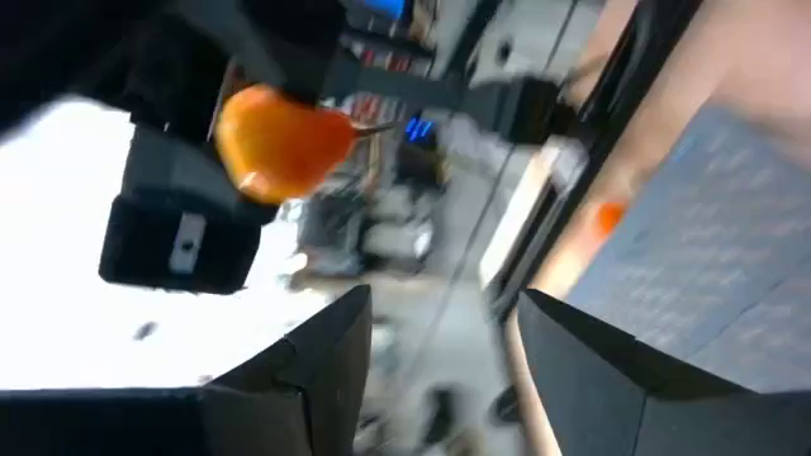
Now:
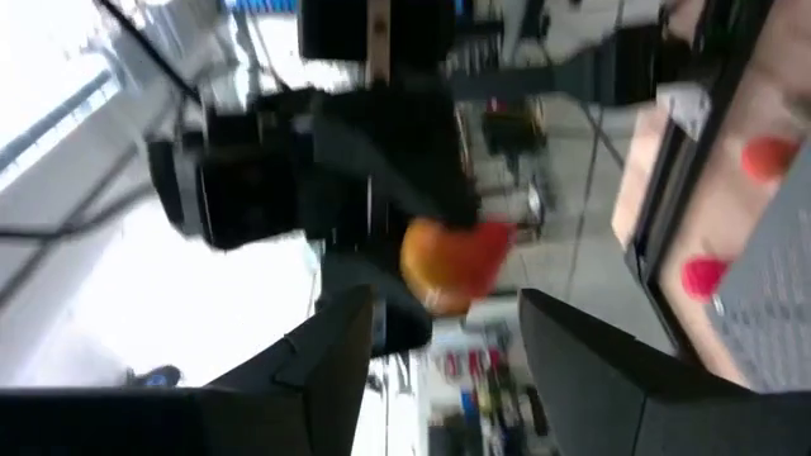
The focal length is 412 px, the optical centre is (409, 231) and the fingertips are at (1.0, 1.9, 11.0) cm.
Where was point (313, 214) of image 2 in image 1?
[146, 89]
